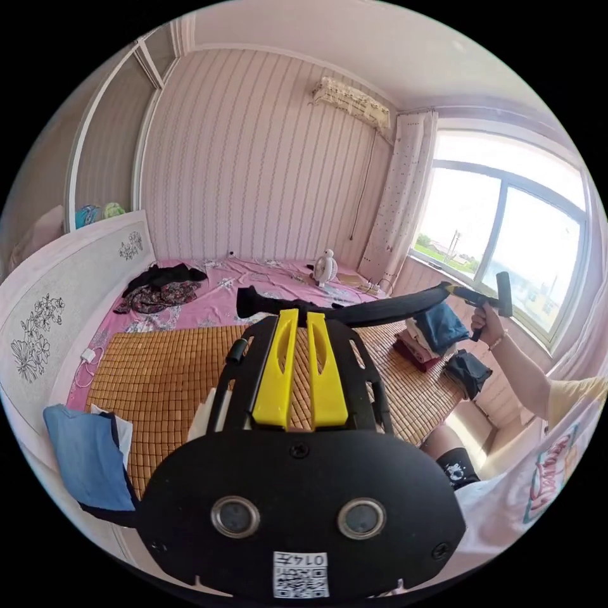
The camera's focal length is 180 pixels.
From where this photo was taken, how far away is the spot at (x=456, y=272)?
1.46 m

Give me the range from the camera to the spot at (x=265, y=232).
1.74 m

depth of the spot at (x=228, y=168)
1.23 m

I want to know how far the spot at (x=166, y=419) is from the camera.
0.42 m

